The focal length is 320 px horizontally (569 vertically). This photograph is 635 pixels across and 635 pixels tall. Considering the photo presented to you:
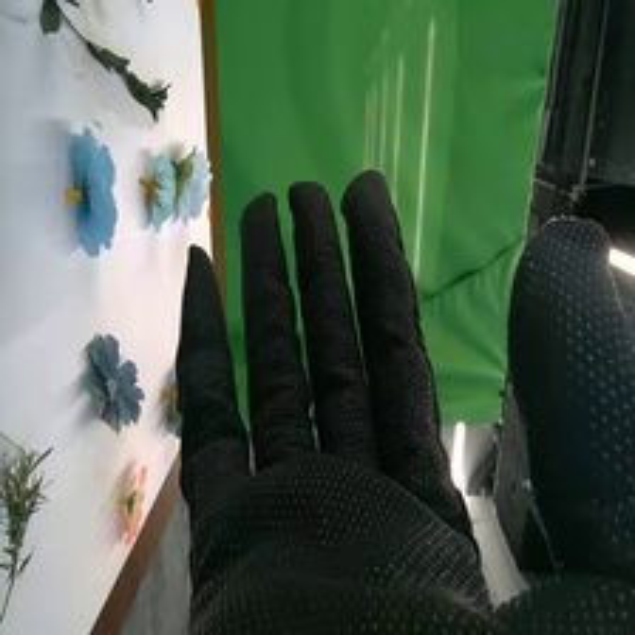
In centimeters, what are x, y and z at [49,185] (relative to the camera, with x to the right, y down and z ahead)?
(-17.4, -4.7, 20.4)

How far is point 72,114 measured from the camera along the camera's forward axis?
0.220 m

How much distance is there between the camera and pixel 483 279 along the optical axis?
1612 millimetres

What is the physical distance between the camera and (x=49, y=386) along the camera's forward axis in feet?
0.685

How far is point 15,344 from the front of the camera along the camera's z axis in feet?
0.609

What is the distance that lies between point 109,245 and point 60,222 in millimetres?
28

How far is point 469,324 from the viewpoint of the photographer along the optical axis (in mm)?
1649

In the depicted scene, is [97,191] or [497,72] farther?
[497,72]

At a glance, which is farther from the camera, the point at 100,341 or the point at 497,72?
the point at 497,72

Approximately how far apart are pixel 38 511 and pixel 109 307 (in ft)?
0.315

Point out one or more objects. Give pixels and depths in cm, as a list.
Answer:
- light blue flower [94,194]: 22.1 cm
- green sprig [21,497]: 18.7 cm
- pinkish flower [131,503]: 28.9 cm
- darker blue flower [111,384]: 24.9 cm

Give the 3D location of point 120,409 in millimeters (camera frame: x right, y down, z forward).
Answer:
(-158, 42, 252)

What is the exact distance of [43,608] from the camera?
210 mm

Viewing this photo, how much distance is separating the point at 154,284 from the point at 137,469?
0.104 m

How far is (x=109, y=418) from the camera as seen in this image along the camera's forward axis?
0.252 metres

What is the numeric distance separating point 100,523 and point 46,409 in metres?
0.081

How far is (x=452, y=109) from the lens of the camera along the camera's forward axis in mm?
1384

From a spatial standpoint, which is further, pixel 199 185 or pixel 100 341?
pixel 199 185
